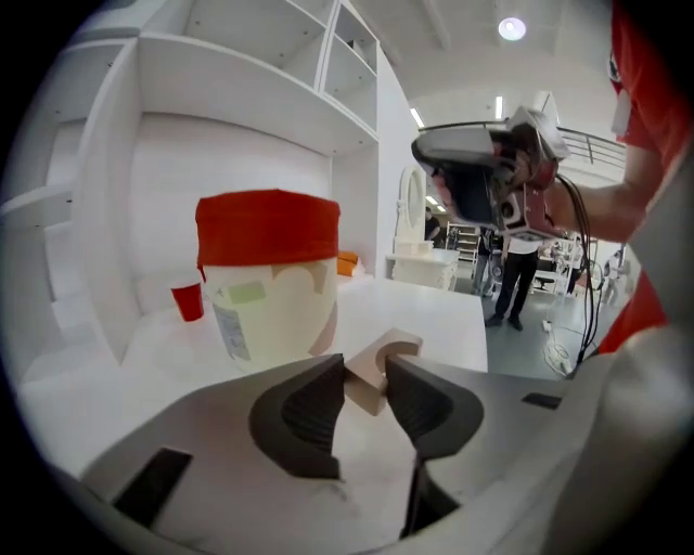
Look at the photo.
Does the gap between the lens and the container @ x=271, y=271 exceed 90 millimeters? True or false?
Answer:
True.
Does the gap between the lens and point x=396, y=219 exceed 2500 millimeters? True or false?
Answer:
False.
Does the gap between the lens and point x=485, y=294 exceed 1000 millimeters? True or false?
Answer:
True.
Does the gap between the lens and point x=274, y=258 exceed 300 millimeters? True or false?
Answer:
False.
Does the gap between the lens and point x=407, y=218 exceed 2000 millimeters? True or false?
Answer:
False.
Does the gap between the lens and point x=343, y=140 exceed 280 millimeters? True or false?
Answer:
True.
